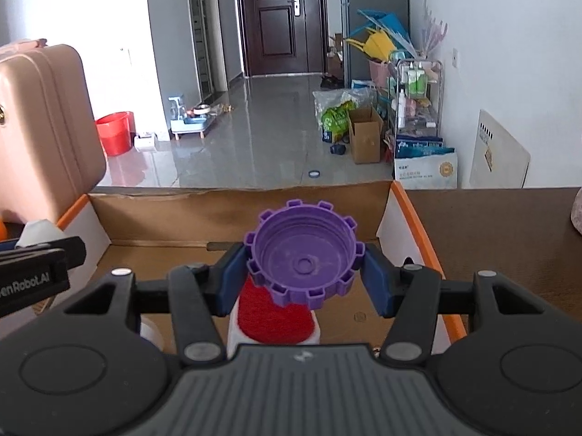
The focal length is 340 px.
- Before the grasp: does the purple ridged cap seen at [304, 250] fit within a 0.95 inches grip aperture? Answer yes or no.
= no
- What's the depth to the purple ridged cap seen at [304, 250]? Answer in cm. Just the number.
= 14.6
